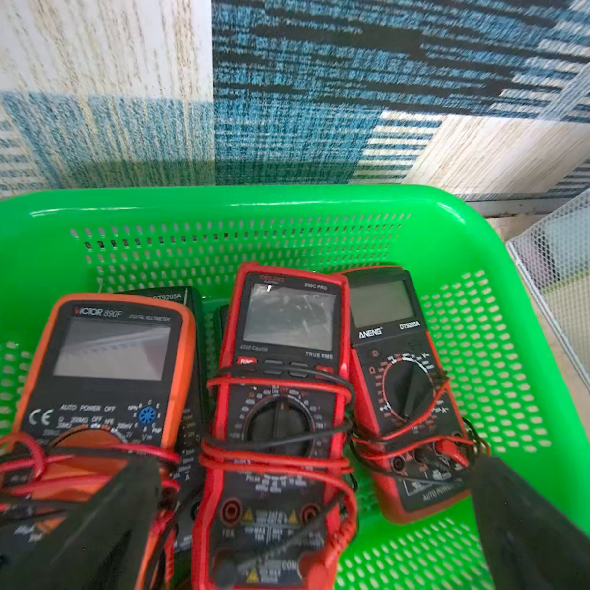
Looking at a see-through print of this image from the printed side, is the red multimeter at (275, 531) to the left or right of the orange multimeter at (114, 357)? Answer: Right
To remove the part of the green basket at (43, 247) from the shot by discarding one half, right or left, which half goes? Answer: Left
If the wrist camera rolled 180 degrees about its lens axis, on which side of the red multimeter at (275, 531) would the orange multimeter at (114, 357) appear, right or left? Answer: Right
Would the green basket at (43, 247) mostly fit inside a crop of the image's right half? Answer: No
